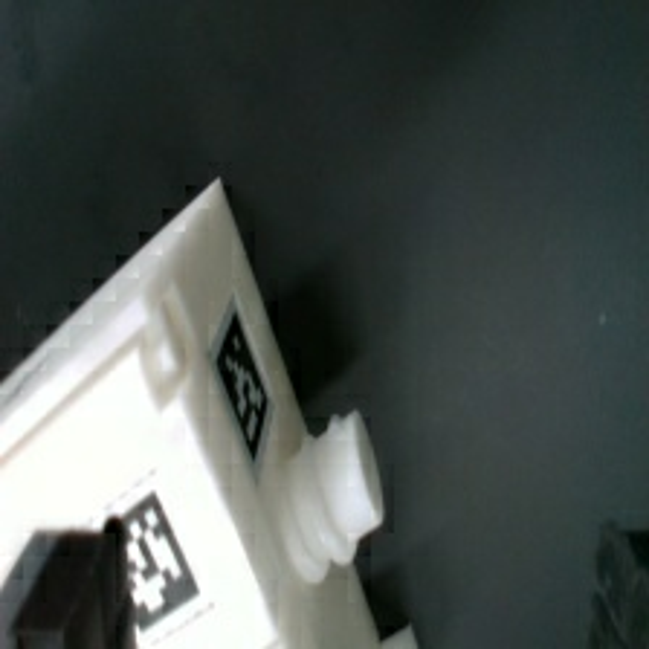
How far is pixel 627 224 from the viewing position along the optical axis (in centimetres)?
14.7

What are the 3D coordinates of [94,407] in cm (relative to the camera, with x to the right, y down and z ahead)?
(-5.5, 1.2, 10.8)

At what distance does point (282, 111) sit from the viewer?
0.147 meters

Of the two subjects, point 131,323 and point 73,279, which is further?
point 73,279

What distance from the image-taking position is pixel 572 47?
0.136 meters

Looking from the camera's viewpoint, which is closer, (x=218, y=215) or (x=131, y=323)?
(x=131, y=323)

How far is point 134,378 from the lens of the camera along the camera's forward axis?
0.106 metres

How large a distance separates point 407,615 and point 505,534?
0.044 meters

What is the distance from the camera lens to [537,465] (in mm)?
169

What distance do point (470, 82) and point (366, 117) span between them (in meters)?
0.032

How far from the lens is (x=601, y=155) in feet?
0.468

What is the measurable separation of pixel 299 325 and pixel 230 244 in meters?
0.030

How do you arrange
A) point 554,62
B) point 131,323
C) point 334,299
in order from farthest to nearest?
point 334,299
point 554,62
point 131,323

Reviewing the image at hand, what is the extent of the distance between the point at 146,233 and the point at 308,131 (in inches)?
2.38

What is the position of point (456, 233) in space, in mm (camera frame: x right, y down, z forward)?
(42, -16, 151)

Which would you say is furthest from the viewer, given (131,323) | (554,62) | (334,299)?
(334,299)

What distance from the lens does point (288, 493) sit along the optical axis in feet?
0.456

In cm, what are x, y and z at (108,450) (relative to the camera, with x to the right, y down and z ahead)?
(-5.3, 1.8, 11.0)

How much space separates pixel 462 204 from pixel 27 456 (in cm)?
12.9

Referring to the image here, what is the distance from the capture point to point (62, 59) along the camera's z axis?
0.148 m

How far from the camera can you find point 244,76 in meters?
0.145

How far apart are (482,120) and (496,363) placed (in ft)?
0.159
